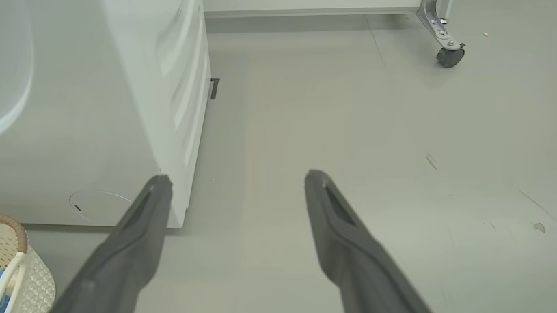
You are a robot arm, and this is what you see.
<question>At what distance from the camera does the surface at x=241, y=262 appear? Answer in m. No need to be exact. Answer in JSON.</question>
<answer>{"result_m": 0.54}</answer>
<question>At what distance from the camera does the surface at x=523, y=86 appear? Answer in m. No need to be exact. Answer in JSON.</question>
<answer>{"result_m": 0.85}</answer>
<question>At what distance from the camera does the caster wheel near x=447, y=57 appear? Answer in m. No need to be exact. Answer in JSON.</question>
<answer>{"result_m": 0.87}</answer>
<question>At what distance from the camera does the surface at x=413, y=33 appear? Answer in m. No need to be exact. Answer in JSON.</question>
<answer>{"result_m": 1.00}</answer>
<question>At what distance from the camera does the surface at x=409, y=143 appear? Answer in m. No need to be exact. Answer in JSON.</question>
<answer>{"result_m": 0.72}</answer>
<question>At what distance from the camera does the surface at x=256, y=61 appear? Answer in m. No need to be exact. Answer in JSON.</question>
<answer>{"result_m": 0.90}</answer>
